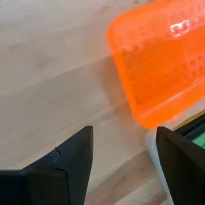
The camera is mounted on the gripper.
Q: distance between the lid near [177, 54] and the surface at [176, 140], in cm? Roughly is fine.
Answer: Approximately 21 cm.
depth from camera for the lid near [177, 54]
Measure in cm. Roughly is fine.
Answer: Roughly 26 cm from the viewpoint.
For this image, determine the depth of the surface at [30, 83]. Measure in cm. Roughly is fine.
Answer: Roughly 20 cm.
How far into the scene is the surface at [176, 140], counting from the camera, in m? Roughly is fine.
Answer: 0.08 m from the camera.
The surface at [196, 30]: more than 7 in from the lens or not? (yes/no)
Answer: yes
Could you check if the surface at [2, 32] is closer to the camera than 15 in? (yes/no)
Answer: yes
